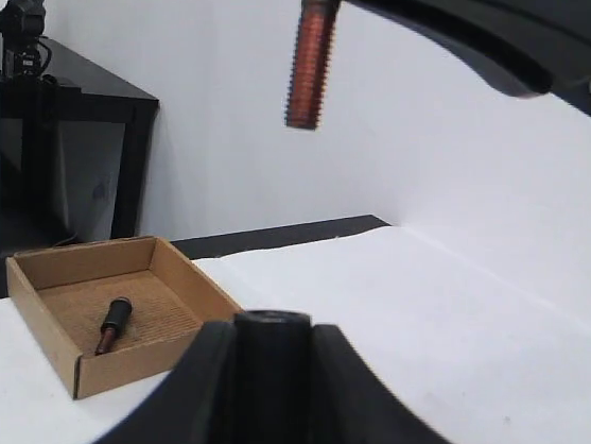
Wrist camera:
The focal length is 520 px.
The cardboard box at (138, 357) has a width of 15.9 cm.
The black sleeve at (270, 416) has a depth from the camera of 10.6 cm.
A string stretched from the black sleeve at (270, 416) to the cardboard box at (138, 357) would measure 32.4 cm.
